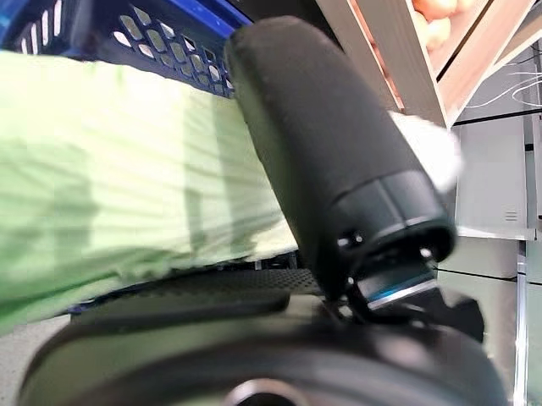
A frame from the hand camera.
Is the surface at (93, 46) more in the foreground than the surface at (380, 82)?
Yes
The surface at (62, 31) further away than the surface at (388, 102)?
No
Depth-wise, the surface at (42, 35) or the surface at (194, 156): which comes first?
surface at (194, 156)
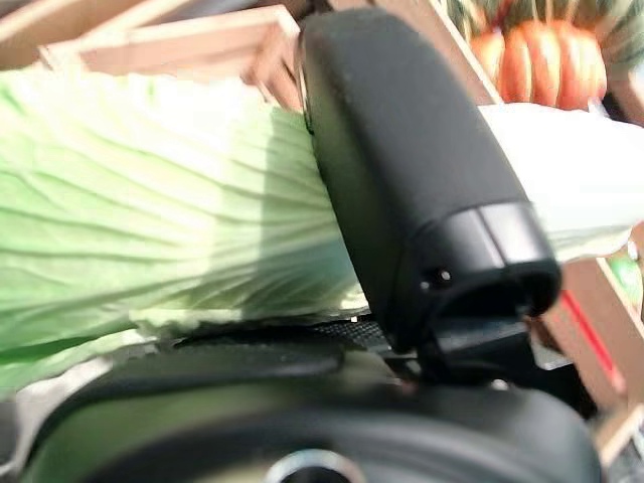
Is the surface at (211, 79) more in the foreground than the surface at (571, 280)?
No
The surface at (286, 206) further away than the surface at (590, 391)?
No
